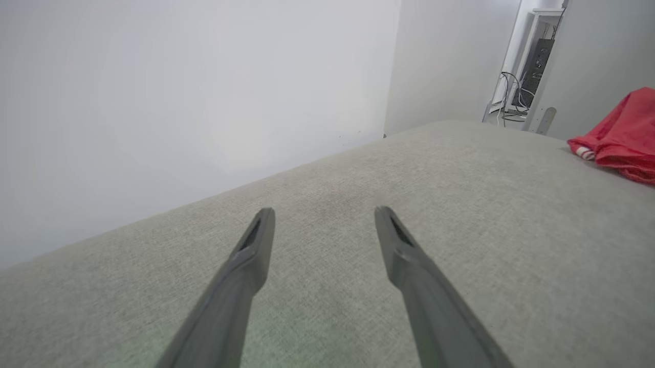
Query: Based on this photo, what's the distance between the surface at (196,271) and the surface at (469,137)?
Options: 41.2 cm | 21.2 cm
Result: 41.2 cm
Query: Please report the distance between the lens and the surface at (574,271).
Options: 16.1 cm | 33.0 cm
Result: 16.1 cm
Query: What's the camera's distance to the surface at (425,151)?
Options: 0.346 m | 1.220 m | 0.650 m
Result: 0.346 m
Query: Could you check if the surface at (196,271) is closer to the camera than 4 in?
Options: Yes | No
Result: No
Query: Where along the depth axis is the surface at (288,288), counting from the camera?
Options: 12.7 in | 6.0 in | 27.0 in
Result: 6.0 in
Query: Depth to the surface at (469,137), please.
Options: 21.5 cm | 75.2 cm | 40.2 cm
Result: 40.2 cm
